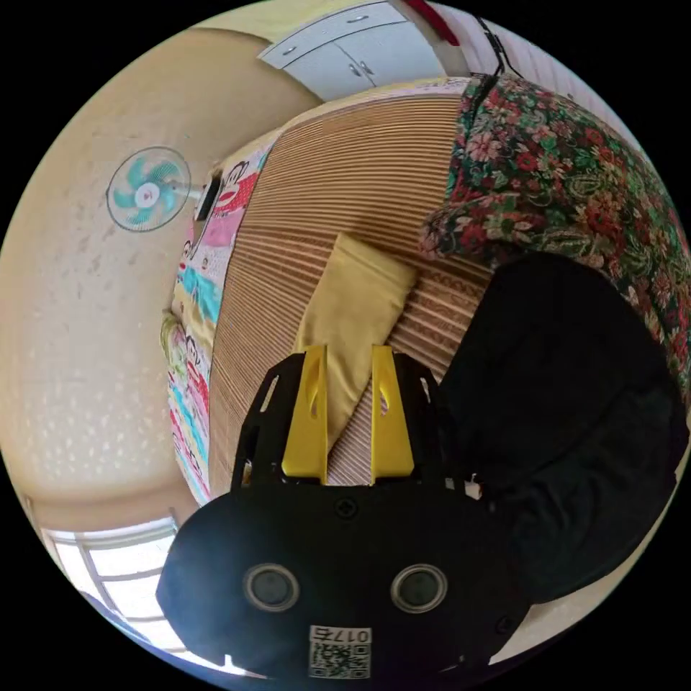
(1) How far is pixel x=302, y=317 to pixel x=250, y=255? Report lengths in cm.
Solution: approximately 20.8 centimeters
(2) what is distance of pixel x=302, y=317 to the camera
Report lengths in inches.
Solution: approximately 10.3 inches
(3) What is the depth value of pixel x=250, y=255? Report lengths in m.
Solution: approximately 0.343 meters
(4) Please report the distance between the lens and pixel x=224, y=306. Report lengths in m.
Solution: approximately 0.409 meters
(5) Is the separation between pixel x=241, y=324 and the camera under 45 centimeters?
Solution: yes
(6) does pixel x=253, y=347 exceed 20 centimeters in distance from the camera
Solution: yes
